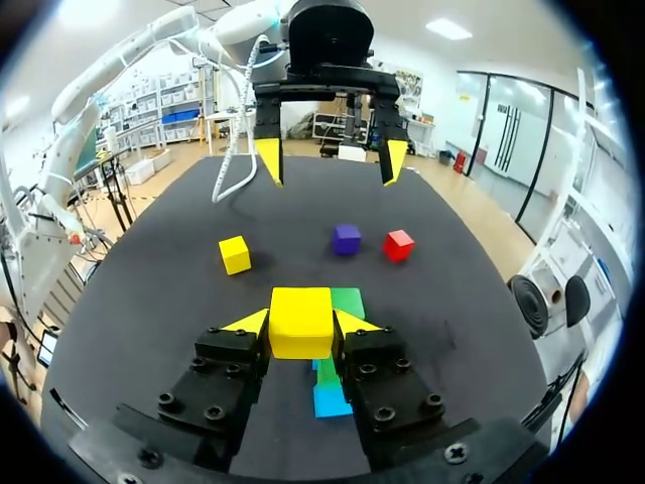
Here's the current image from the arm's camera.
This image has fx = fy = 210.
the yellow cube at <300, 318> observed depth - 9.0 cm.
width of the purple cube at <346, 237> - 3.6 cm.
